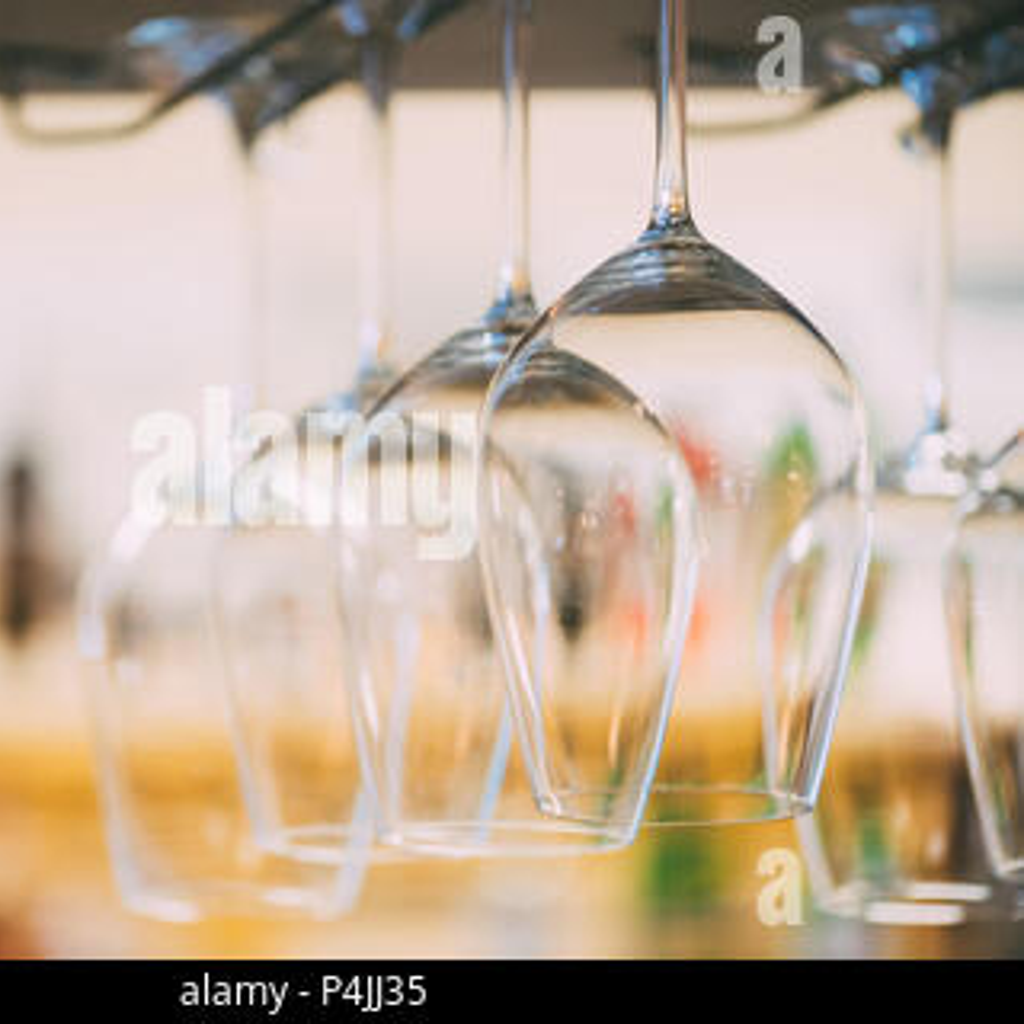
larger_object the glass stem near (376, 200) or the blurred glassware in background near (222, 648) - The blurred glassware in background.
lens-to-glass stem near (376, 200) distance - 714 mm.
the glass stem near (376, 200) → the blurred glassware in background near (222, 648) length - 113 mm.
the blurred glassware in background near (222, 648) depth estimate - 691 mm.
